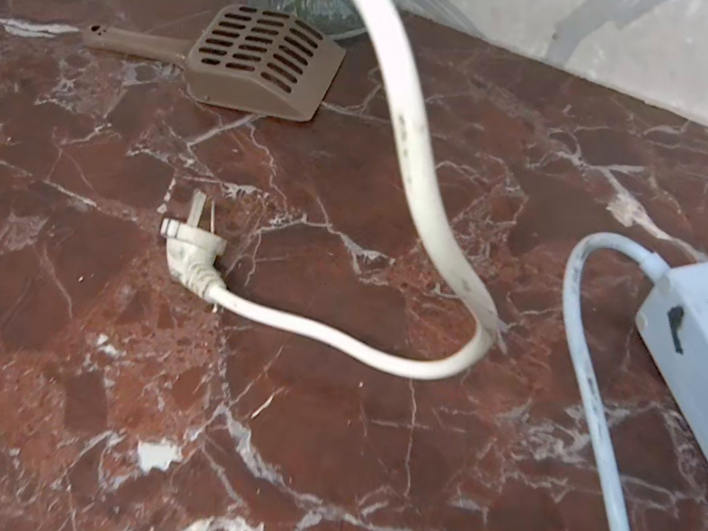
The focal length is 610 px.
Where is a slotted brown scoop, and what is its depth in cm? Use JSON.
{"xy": [261, 63], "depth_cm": 40.6}
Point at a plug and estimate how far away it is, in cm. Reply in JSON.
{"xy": [195, 246], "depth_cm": 32.8}
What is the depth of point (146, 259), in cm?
34.4
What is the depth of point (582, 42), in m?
0.455
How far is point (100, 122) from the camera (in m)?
0.409
